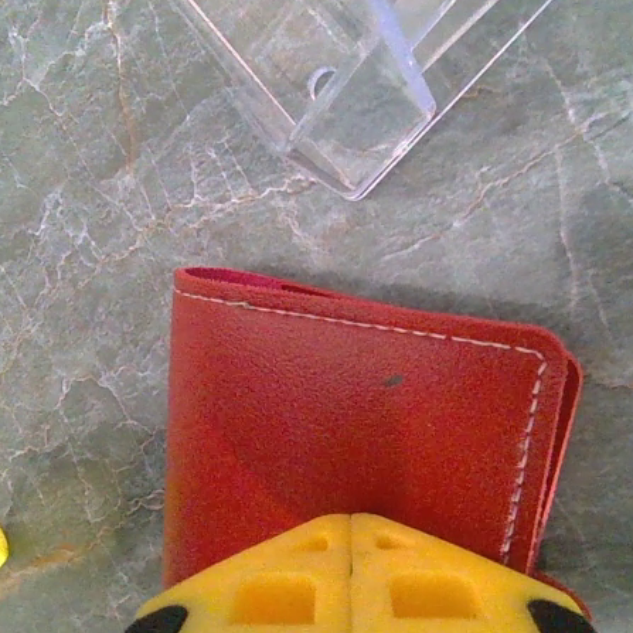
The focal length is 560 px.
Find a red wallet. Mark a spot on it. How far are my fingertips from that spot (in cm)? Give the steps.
Where the fingertips would meet: pixel (353, 539), depth ≈ 9.3 cm
Red wallet: pixel (322, 402), depth ≈ 9.4 cm
Ahead = object depth - fingertip depth = 9.4 - 9.3 = 0.1 cm
Right of the fingertips ≈ -0.5 cm
Down from the fingertips ≈ -2.3 cm
Straight-line distance = √(ahead² + right² + down²) = √(0.1² + (-0.5)² + (-2.3)²) = 2.4 cm
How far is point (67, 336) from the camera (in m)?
0.146
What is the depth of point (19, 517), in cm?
16.6
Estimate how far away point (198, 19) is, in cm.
11.5
